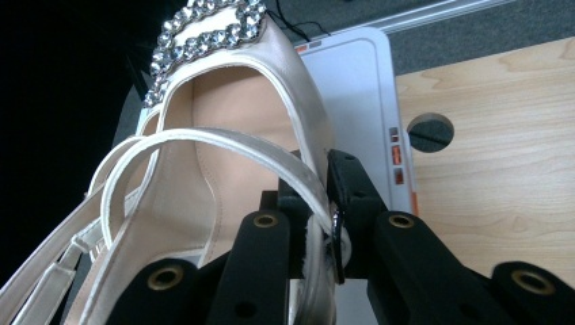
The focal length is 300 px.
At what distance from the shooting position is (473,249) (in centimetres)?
28.3

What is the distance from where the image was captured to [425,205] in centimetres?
31.5

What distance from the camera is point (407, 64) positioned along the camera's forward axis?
1043 millimetres

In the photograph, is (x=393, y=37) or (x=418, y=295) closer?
(x=418, y=295)

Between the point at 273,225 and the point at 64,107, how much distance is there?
139.0cm

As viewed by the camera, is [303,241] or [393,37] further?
[393,37]

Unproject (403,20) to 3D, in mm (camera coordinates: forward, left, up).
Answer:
(1089, -432, 526)

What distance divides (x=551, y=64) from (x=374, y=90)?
0.254 meters

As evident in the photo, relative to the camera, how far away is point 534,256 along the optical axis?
0.262 metres

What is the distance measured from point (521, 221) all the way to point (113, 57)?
4.883 feet

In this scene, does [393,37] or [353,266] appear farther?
[393,37]

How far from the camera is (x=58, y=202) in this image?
116.6cm

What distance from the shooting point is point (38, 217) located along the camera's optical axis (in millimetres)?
1111

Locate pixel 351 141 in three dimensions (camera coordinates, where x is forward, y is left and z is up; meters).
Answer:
(0.186, -0.041, 0.013)

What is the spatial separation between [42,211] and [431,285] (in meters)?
1.447

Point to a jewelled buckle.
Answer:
(214, 38)

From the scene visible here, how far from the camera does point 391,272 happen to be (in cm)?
6.2

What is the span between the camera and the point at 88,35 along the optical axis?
1.170 m
